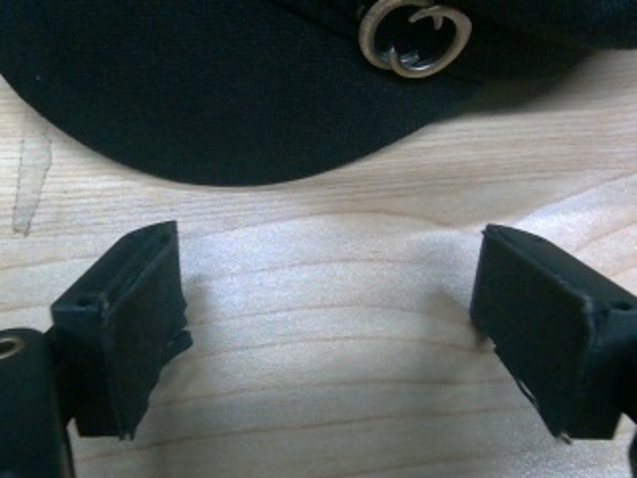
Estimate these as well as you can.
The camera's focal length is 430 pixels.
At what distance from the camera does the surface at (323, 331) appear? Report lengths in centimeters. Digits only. 13.4
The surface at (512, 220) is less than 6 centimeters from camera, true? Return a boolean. False
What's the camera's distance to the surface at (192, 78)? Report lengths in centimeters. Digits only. 14.4
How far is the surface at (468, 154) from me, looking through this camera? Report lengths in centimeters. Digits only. 15.7
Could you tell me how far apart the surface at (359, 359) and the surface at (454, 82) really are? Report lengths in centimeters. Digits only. 10.3
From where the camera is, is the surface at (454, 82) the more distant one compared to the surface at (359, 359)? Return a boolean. True
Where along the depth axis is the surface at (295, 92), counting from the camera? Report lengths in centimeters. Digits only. 14.8
